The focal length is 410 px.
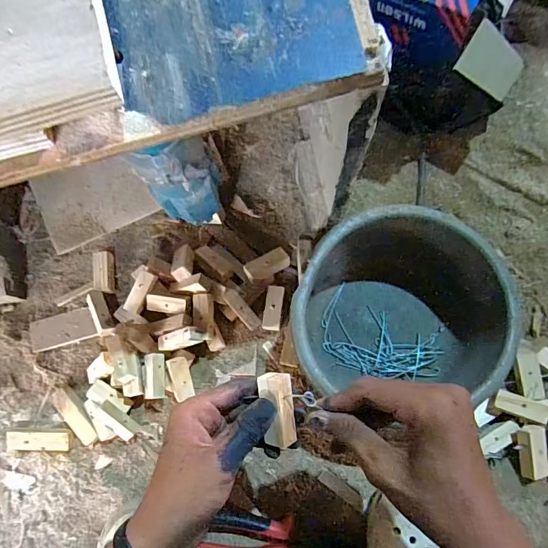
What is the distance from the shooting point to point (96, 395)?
45.8 cm

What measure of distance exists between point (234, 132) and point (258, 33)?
0.30 metres

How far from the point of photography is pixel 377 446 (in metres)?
0.26

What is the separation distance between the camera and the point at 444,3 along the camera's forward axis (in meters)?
0.42

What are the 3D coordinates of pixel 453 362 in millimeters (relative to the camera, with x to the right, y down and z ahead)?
(195, 100, 450)

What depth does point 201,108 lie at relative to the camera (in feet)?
0.92

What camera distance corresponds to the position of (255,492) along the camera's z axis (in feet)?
1.43

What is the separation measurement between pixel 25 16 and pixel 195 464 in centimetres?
29.3

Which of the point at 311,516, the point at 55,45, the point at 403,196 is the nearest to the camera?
the point at 55,45

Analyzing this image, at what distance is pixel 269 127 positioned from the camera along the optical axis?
1.910ft

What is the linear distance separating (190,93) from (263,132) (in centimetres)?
30.6

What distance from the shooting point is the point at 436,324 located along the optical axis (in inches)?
18.92

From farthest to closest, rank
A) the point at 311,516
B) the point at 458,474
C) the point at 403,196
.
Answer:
the point at 403,196, the point at 311,516, the point at 458,474

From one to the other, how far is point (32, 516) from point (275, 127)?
1.896 ft

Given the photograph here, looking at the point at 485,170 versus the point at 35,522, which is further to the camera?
the point at 485,170

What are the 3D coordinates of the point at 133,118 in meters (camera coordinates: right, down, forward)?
(-0.091, -0.097, 0.282)

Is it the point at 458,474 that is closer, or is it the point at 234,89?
the point at 458,474

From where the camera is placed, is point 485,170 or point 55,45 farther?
point 485,170

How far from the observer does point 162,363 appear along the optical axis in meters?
0.46

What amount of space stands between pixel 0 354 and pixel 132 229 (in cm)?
23.3

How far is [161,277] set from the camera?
0.50m

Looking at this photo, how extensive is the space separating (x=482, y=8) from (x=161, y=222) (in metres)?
0.41

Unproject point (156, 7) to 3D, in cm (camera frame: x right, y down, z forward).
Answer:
(-7.8, -16.9, 29.9)
